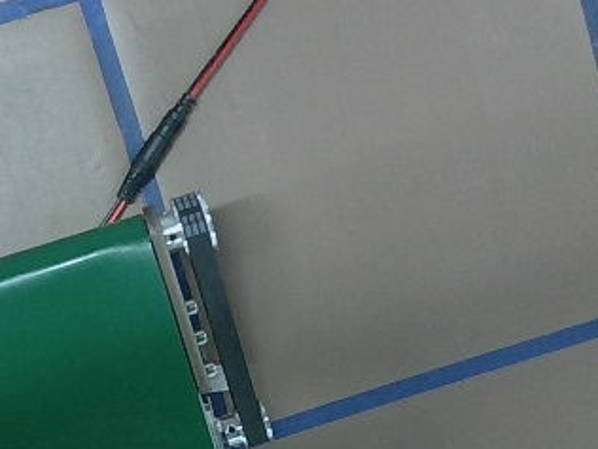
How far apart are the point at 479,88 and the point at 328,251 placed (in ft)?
0.367

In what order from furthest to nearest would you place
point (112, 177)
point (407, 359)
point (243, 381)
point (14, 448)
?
point (407, 359) → point (112, 177) → point (243, 381) → point (14, 448)

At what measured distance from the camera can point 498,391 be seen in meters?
0.474

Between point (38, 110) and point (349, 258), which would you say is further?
point (349, 258)

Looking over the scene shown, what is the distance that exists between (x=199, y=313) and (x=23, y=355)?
0.259 feet

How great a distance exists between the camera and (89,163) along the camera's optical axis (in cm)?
42.9

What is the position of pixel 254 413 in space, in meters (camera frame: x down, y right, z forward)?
(0.088, -0.021, 0.407)

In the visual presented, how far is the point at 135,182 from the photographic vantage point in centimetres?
42.6

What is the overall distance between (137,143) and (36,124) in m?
0.050

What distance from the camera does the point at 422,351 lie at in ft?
1.527

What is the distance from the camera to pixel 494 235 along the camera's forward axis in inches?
18.48

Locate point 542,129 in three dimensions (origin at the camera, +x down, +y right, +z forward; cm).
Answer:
(-4.8, 12.3, 47.1)

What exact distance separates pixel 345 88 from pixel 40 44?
15.2 cm

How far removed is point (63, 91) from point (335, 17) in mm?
140

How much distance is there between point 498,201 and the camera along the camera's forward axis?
0.469 metres

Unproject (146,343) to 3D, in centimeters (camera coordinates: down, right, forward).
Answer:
(5.0, -6.4, 36.5)

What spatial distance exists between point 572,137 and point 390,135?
9.5 cm

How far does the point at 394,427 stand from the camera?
0.465 metres

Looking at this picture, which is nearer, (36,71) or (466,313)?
(36,71)

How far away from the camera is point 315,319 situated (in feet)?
1.489

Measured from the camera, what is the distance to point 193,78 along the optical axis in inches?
17.19

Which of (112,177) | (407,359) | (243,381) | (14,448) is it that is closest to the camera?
(14,448)

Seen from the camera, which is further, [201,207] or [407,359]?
[407,359]
